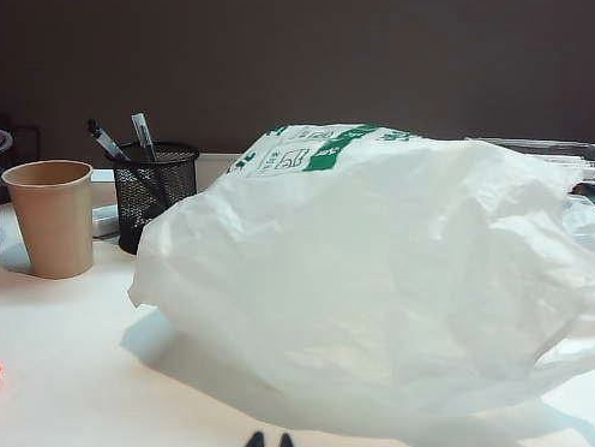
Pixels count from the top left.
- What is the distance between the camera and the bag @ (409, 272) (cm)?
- 31.1 centimetres
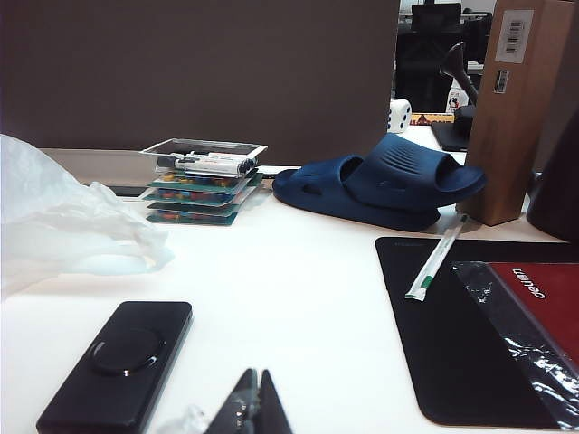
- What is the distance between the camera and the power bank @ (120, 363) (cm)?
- 31.6 centimetres
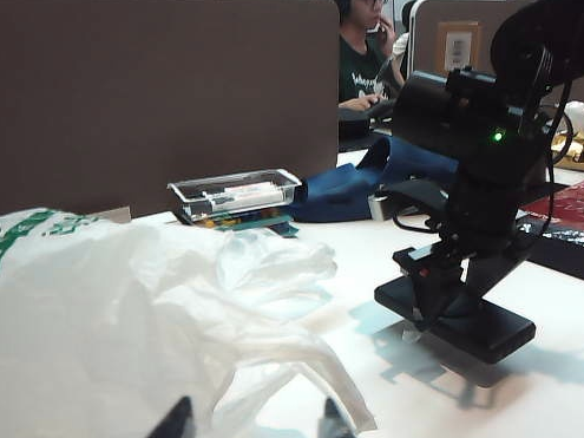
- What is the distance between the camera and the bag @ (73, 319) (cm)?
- 33.0 centimetres
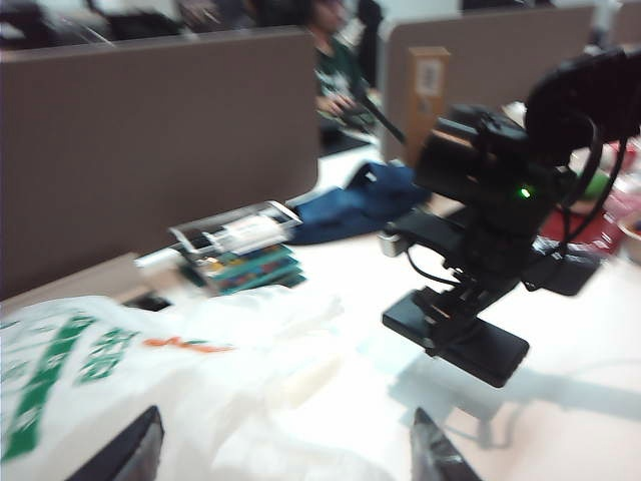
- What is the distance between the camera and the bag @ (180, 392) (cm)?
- 28.2 centimetres
